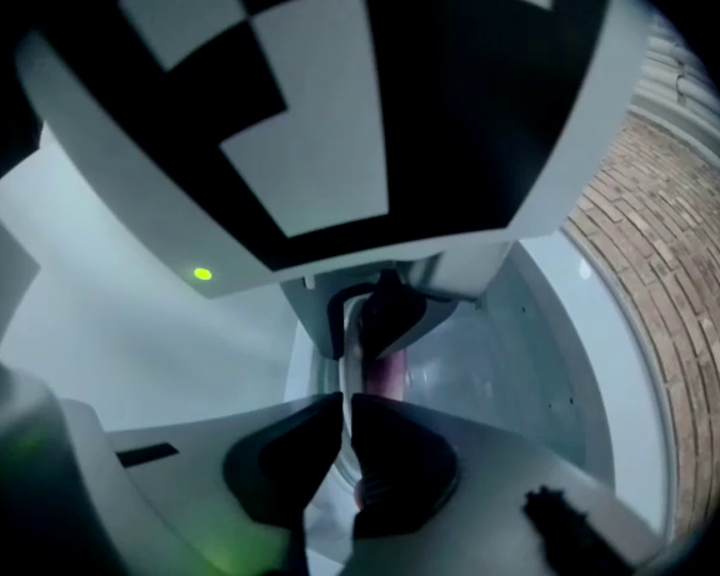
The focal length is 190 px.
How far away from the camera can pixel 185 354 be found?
9.9 centimetres

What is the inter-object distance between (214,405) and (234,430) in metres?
0.101

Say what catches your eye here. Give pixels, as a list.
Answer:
- brick wall (660, 255)

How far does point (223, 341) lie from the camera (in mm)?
127

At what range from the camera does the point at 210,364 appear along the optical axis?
0.364ft

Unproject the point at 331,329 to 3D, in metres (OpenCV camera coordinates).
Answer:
(-0.018, 0.027, 0.119)

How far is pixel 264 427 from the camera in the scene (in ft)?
0.141

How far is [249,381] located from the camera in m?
0.129

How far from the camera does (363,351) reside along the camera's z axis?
14.5 centimetres

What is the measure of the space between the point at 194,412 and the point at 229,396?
29 mm

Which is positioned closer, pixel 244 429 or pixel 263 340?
pixel 244 429

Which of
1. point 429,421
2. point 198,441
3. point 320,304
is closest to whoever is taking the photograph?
point 198,441

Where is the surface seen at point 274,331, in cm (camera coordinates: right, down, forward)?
(-8.3, 4.2, 16.9)

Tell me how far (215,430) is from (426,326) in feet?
0.407

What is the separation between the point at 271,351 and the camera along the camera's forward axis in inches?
6.18

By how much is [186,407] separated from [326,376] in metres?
0.106

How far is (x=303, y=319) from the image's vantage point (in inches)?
4.43

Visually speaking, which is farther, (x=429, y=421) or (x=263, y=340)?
(x=263, y=340)
